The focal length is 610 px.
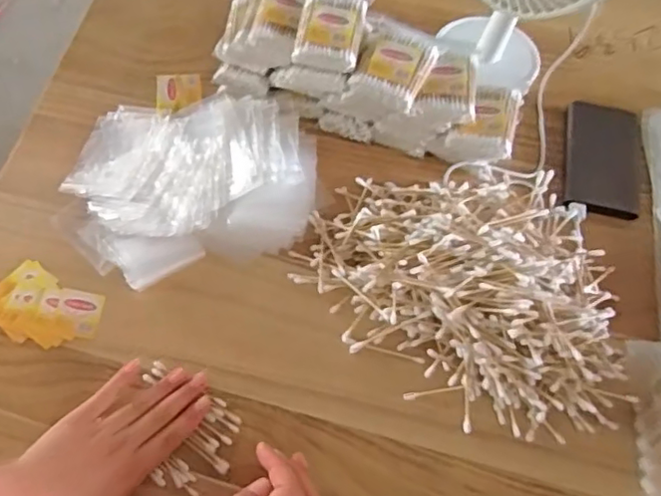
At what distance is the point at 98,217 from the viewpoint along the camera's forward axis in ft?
1.77

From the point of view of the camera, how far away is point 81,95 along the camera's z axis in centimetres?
61.3

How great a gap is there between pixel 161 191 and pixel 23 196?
0.14 metres

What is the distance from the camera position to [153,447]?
0.44 meters

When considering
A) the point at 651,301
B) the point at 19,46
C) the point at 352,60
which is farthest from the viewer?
the point at 19,46

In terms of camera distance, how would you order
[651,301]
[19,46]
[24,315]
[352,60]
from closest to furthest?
[24,315]
[352,60]
[651,301]
[19,46]

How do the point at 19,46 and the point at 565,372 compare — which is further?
the point at 19,46

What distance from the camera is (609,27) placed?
75.7 centimetres

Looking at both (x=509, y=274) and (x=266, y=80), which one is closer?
(x=509, y=274)

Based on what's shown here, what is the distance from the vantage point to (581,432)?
1.691ft

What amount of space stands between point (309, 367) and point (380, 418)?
0.233 ft

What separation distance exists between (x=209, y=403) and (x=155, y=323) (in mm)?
88

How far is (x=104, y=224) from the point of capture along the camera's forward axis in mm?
532

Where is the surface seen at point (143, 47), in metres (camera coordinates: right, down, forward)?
(-0.207, -0.218, 0.652)

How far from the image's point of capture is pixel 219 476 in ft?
1.48

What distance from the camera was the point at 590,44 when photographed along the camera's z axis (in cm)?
74.9

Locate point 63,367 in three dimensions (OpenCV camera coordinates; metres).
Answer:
(-0.225, 0.100, 0.474)

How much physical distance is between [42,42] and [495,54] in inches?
39.41

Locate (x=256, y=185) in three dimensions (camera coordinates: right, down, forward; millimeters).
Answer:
(-70, -55, 545)

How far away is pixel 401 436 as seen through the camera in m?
0.49

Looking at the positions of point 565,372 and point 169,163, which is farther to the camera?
point 169,163

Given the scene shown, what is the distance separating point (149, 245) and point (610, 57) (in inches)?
21.42

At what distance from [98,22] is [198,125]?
0.662 ft
